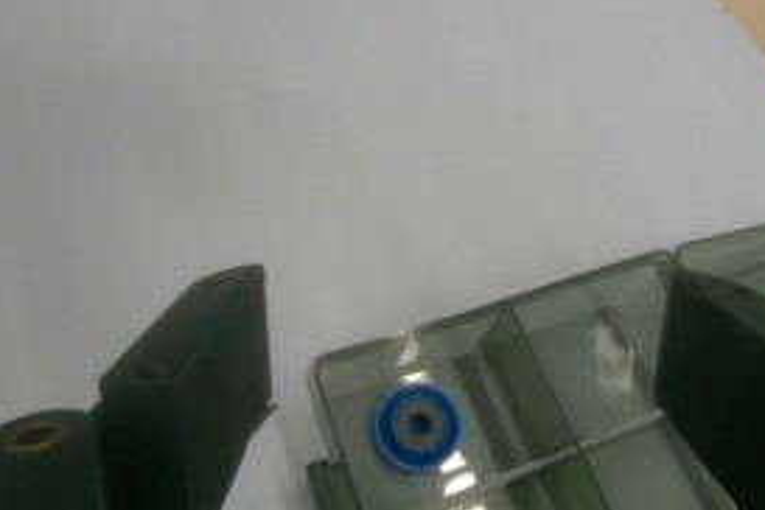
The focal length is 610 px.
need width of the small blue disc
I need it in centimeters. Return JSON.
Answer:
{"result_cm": 2.8}
